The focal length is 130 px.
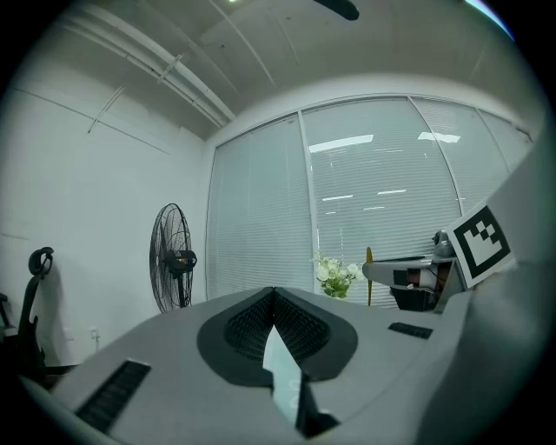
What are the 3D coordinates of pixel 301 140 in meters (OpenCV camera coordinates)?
(0.208, -0.708, 1.008)

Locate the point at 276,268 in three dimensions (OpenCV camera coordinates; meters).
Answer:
(-0.007, 0.336, 0.936)

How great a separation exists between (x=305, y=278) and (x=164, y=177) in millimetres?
1642

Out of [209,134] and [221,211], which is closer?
[221,211]

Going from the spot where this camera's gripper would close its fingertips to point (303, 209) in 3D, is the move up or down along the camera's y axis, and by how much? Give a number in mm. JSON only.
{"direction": "up", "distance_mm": 145}

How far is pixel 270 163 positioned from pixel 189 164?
1083 millimetres

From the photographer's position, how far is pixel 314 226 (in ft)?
2.833

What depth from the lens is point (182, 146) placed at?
1280 millimetres

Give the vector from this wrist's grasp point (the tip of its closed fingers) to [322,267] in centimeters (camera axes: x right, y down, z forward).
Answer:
(14.4, 9.7, 30.6)

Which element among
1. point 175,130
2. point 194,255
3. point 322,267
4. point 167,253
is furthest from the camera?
point 175,130

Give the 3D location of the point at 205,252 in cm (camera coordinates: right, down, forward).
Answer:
(-76.1, 31.5, 126.6)

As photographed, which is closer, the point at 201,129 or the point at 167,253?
the point at 167,253

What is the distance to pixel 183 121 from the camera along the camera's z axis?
127.9cm

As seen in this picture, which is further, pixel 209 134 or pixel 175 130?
pixel 209 134

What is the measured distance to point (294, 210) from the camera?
94.7cm

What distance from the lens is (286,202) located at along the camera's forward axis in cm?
98.6

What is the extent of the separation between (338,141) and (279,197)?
0.658 meters

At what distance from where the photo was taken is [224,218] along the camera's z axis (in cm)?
122.0

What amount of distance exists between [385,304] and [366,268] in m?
0.854

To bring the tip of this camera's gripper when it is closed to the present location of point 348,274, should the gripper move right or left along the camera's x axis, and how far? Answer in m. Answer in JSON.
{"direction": "right", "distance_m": 0.238}

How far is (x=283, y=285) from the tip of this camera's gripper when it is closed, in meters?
0.881

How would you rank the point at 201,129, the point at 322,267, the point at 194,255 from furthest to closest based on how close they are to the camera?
the point at 201,129
the point at 194,255
the point at 322,267

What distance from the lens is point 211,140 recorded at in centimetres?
155.0

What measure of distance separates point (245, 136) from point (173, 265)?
141.9cm

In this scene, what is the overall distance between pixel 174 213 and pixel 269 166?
100.2 centimetres

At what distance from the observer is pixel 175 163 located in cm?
121.0

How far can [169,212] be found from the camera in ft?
3.286
